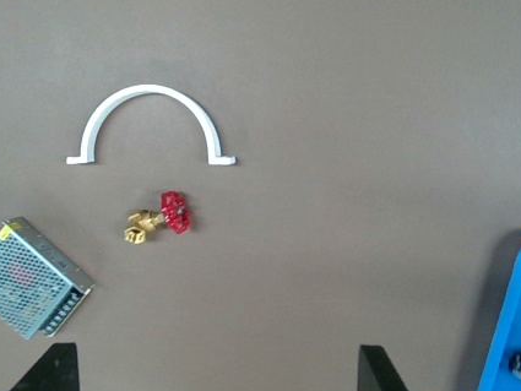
what sideways move puts the gripper in line with the white curved bracket in cm?
=> left 13.9
am i left of the red valve
=> No.
What is the remaining forward travel for the fingers to reach the red valve in cm? Number only.
=> 37.9
Ignoring left-right and up-down, how far ahead of the fingers along the approach axis is the white curved bracket in cm? Number only.
=> 40.0
How much up or down, in gripper terms, separates the jaws' aim from the white curved bracket in cm?
=> up 13.7
